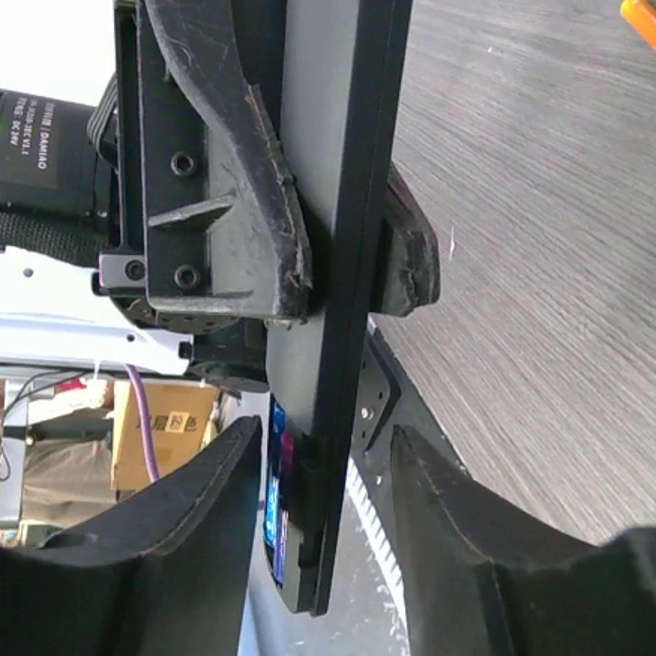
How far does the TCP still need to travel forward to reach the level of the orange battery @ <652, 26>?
Moving straight along its axis, the tool tip reaches the level of the orange battery @ <652, 26> after 19.2 cm.
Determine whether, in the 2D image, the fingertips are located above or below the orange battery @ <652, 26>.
In the 2D image, the fingertips are below the orange battery @ <652, 26>.
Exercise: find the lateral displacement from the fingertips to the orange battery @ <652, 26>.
The lateral move that lines the hand up with the orange battery @ <652, 26> is 13.9 cm to the right.
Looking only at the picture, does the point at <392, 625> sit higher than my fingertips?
No.
